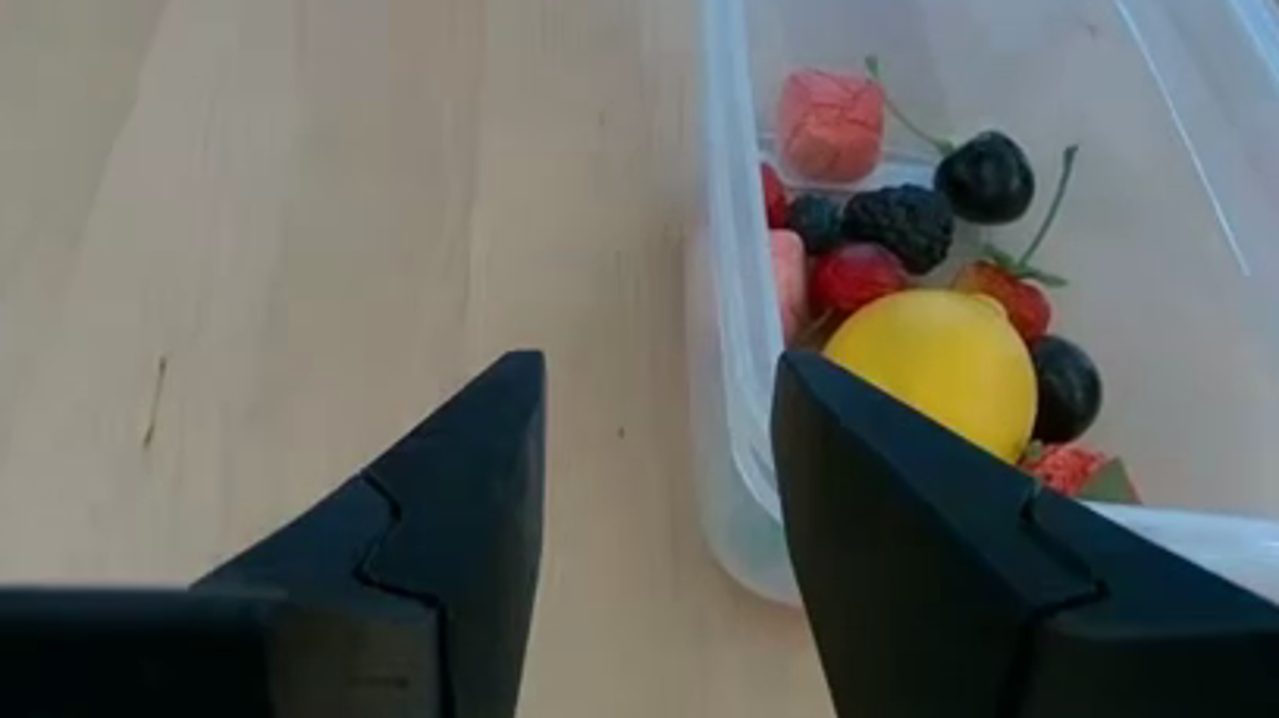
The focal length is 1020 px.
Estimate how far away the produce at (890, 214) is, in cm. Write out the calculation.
True size ~ 2.7 cm
Endpoints: (858, 195), (948, 247)
Size in pixels = sqrt((948 - 858)**2 + (247 - 195)**2) = 104 px
Depth = focal length * true size / size in pixels = 1020 * 2.7 / 104 = 26.5 cm
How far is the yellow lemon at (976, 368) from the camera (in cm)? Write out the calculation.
True size ~ 4.2 cm
Endpoints: (868, 305), (1036, 403)
Size in pixels = sqrt((1036 - 868)**2 + (403 - 305)**2) = 194 px
Depth = focal length * true size / size in pixels = 1020 * 4.2 / 194 = 22.1 cm
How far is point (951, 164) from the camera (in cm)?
28.5
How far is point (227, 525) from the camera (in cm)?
21.4
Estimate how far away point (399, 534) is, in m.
0.066
